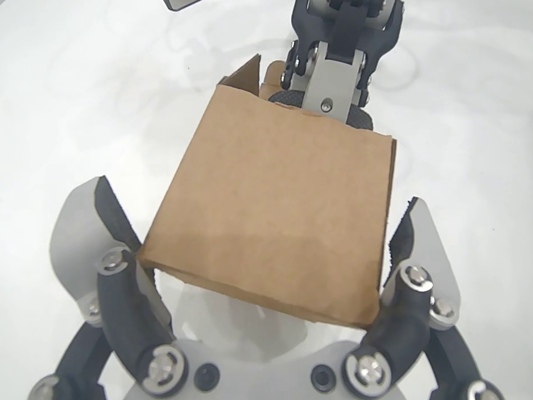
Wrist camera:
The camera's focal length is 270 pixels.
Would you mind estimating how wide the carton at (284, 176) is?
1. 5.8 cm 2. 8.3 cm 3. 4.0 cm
2.
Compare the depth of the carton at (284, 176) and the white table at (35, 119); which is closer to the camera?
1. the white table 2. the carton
2.
